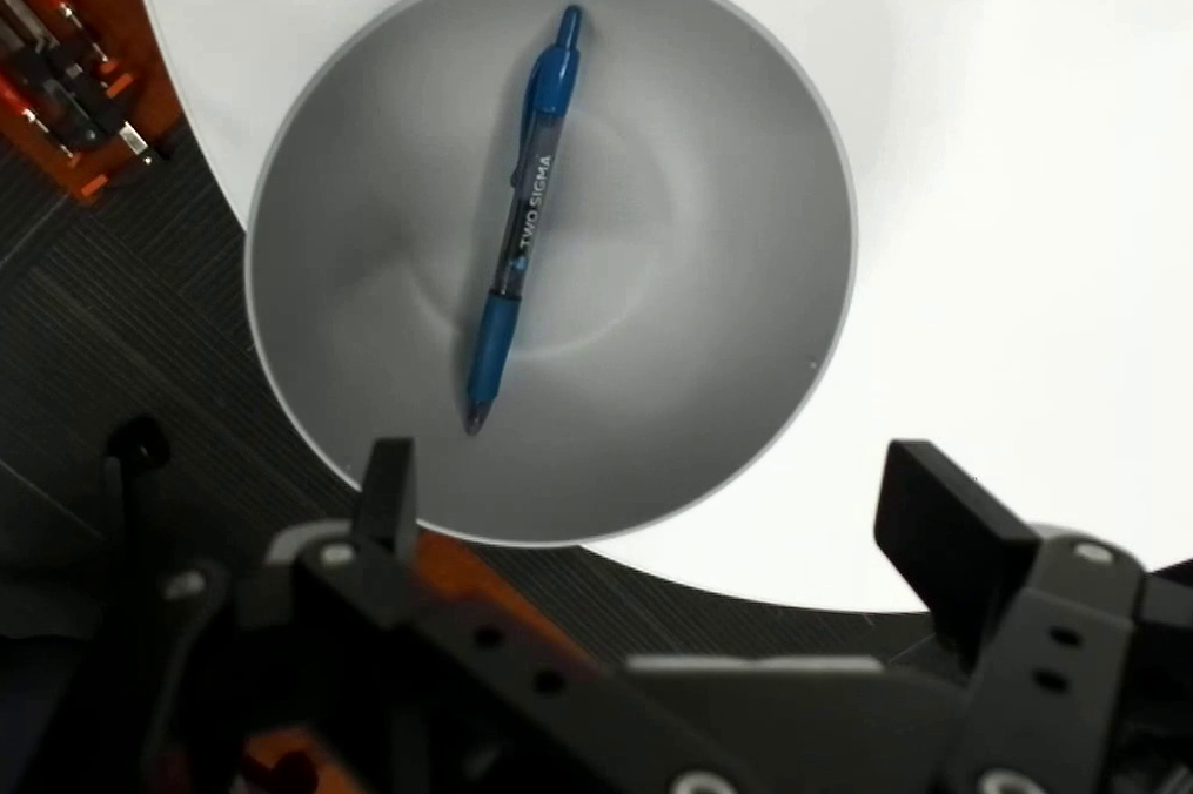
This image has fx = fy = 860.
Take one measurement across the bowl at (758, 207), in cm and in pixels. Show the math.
Physical size: about 16.7 cm
Opposite edges: (246, 253), (852, 253)
Size in pixels = 852 - 246 = 606 px
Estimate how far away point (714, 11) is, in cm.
21.8
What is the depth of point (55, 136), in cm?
93.9
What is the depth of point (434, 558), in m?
1.190
